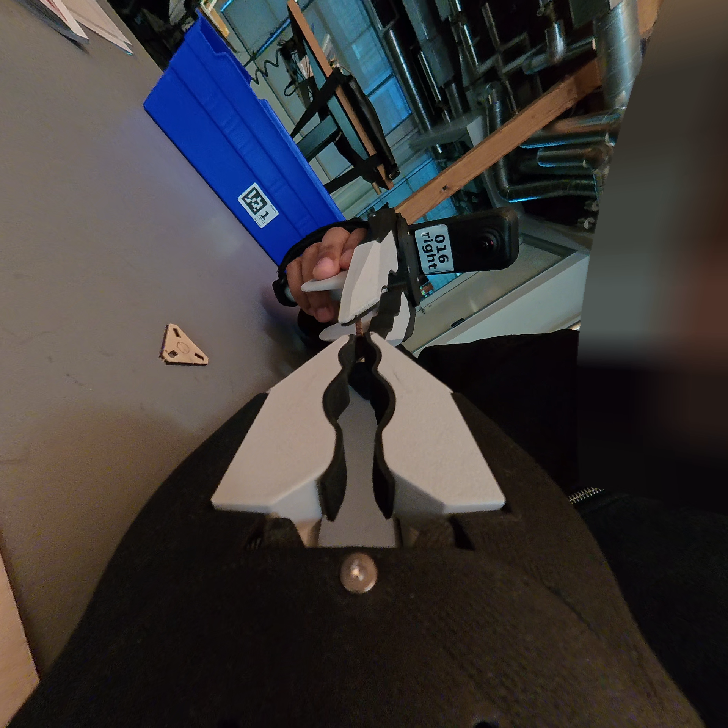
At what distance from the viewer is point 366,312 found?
0.157m

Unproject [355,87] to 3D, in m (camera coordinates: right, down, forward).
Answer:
(-0.037, -1.139, 1.256)

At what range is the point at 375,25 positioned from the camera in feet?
15.284

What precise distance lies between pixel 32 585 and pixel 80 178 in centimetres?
21.2

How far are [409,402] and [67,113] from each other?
29.9cm

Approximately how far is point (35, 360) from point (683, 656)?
1.111 ft

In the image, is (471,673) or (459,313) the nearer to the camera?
(471,673)

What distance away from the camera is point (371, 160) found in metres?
1.430

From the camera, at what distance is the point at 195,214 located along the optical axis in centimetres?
28.6

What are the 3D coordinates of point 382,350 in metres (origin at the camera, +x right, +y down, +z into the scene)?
(0.007, -0.005, 0.117)

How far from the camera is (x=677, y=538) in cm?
20.3

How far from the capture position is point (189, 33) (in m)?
0.283

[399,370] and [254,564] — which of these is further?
[399,370]

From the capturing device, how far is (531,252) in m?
3.591

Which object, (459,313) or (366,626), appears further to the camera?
(459,313)

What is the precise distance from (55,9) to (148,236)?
22.8 centimetres

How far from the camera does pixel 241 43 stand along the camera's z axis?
4.755 m
